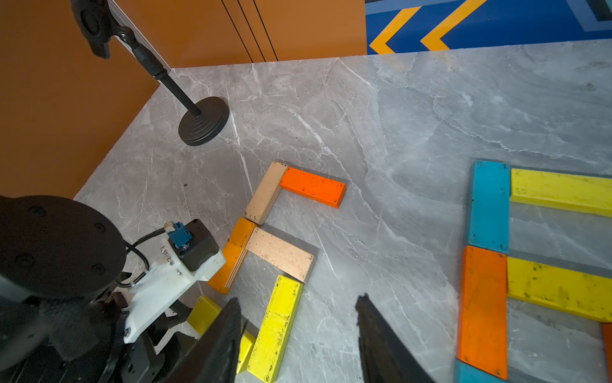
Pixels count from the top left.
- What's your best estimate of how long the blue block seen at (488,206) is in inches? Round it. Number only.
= 4
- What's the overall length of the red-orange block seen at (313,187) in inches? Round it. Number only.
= 4
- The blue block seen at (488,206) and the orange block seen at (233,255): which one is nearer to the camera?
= blue block
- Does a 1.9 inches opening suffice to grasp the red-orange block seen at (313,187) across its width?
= yes
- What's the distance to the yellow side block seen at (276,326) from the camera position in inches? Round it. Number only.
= 9
